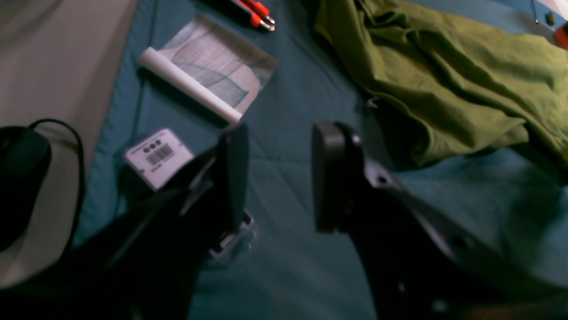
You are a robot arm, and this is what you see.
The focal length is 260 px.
Input: Does the t-shirt at (453, 79) or pixel (70, 142) sit farther from the camera?
Output: t-shirt at (453, 79)
Input: For this image, determine the depth of pixel (537, 272). Give it in mm. Number only.
Output: 316
Input: In this image, which is closer: pixel (495, 32) or pixel (125, 149)?
Output: pixel (125, 149)
Input: I need the actual distance from the t-shirt at (453, 79) to pixel (350, 257), not the on-screen one. Give it in mm. Number only.
Output: 291
Input: Tell me how far it is between pixel (344, 297) and pixel (495, 32). Give it in mm. Number only.
Output: 488
Input: What's the distance from my viewpoint to pixel (344, 297) in mm? Number only.
Output: 253
Input: What's the depth of pixel (350, 257) in this frame in mm? Number only.
Output: 267
Input: how far away is pixel (11, 141) from the camera in this shot
Give it in mm. Number only.
Output: 219
